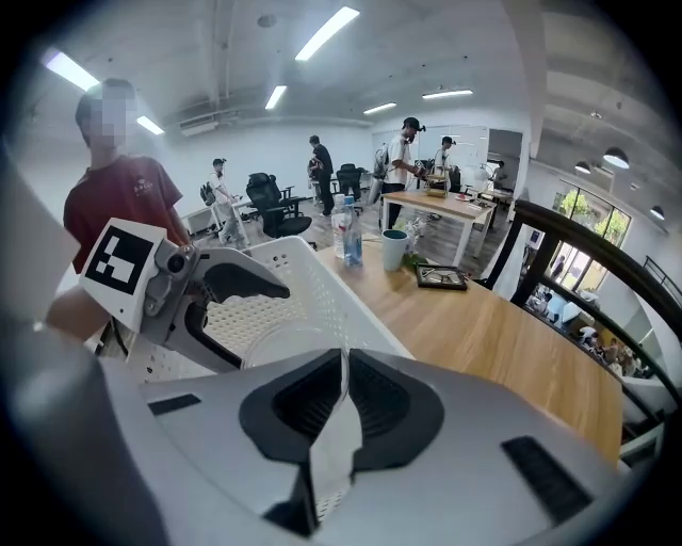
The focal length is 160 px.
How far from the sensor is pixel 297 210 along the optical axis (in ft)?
6.930

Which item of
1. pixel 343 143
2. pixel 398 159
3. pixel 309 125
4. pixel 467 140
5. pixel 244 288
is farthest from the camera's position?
pixel 343 143

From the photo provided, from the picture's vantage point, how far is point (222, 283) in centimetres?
16.4

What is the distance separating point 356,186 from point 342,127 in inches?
120.52

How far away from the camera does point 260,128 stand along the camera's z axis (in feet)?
10.656

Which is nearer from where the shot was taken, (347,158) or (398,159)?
(398,159)

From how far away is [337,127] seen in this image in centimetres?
407.7

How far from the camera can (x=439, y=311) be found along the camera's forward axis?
36.6 centimetres

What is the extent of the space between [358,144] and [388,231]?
5.821 meters

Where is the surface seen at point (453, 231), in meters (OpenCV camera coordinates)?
(1.936, -0.679, 2.536)

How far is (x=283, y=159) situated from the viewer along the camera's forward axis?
3.945 m

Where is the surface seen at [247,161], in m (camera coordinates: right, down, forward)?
(-2.674, -2.974, 3.539)

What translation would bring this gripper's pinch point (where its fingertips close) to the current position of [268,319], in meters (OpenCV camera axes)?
(-0.147, 0.046, 0.189)

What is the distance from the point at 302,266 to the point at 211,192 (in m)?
3.318

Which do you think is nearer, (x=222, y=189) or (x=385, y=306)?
(x=385, y=306)

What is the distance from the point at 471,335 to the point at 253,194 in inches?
83.46

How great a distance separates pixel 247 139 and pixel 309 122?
72.11 inches

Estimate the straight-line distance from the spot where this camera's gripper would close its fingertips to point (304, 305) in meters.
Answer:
0.225

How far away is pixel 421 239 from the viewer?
7.697ft

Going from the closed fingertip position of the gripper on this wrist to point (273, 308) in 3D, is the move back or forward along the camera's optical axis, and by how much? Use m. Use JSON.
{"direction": "forward", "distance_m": 0.190}

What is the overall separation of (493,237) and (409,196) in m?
2.085

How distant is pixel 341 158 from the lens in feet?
15.152

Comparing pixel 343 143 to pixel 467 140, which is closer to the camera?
pixel 467 140

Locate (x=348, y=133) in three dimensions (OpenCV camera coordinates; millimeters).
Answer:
(120, -4403, 4310)

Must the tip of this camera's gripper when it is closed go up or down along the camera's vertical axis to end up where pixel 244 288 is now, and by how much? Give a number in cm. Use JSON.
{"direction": "up", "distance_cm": 3.1}

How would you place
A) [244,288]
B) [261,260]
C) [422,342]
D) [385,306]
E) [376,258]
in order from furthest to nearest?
[376,258] → [385,306] → [422,342] → [261,260] → [244,288]

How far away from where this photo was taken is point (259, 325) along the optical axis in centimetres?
29.1
